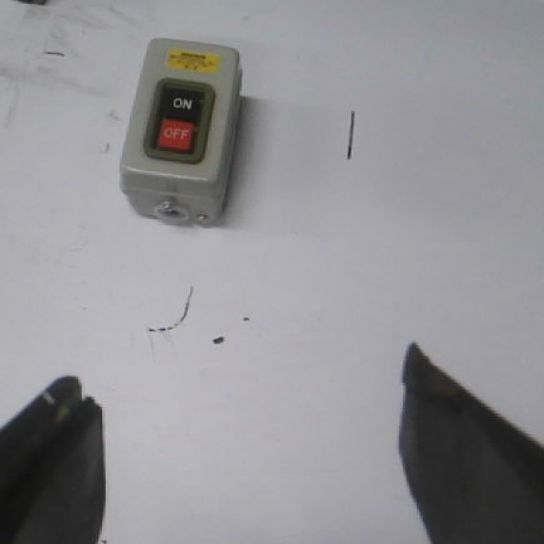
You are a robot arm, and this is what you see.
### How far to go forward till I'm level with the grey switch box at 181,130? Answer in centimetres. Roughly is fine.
That'd be 24 cm.

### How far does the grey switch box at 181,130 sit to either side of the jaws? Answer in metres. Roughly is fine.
Approximately 0.03 m to the left.

